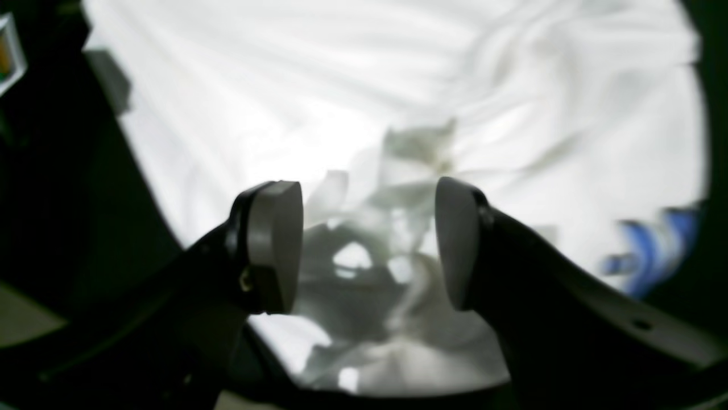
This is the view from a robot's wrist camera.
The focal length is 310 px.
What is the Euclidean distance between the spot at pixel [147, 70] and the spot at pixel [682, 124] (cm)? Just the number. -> 35.9
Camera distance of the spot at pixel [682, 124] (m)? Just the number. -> 0.213
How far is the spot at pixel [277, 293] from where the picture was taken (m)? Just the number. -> 0.083
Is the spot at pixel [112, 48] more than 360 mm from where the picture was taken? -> no
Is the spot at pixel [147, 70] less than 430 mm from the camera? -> yes
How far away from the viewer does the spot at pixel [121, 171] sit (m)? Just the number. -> 0.201
